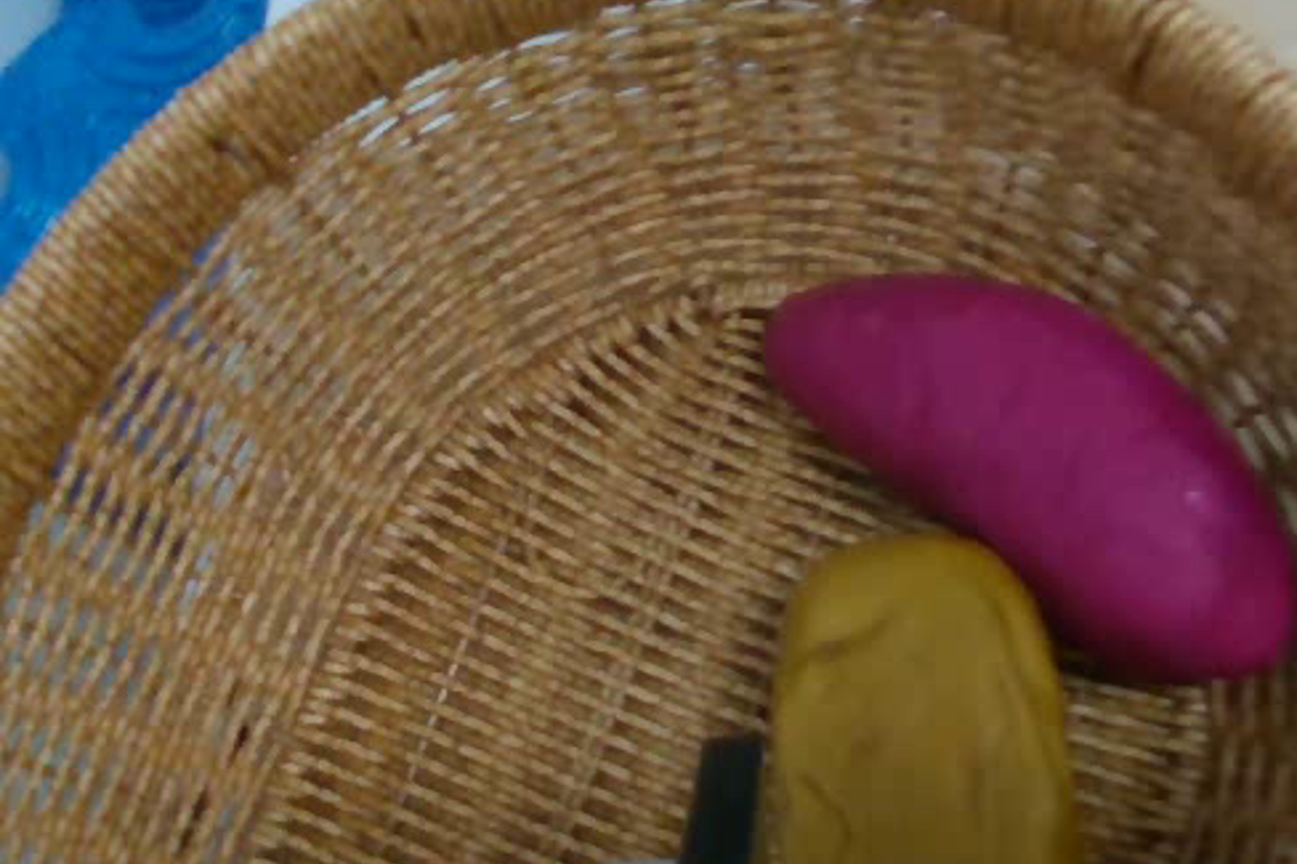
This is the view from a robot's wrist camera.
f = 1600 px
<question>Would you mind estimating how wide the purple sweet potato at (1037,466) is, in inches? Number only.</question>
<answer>1.7</answer>
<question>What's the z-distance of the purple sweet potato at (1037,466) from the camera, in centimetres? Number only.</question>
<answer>26.3</answer>
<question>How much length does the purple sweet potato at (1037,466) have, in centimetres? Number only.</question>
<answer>10.4</answer>
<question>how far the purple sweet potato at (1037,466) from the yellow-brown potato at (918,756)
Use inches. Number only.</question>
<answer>2.1</answer>
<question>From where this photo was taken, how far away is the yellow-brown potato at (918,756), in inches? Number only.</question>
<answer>9.6</answer>
